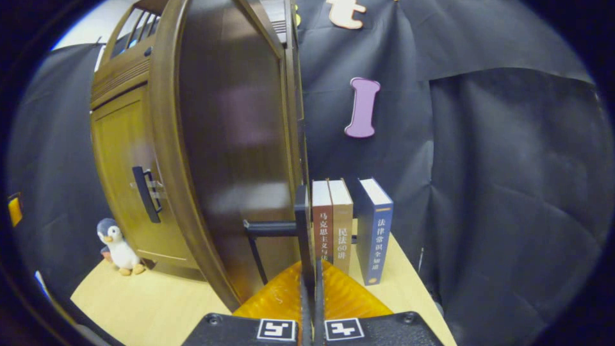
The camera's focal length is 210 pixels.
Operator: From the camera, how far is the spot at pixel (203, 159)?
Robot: around 10.1 cm
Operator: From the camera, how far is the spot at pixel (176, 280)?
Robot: around 46.1 cm
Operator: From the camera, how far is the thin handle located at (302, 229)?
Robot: around 10.7 cm
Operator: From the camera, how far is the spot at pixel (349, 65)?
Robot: around 79.1 cm
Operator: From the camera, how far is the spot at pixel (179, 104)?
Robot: around 7.6 cm
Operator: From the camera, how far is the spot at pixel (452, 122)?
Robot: around 66.0 cm
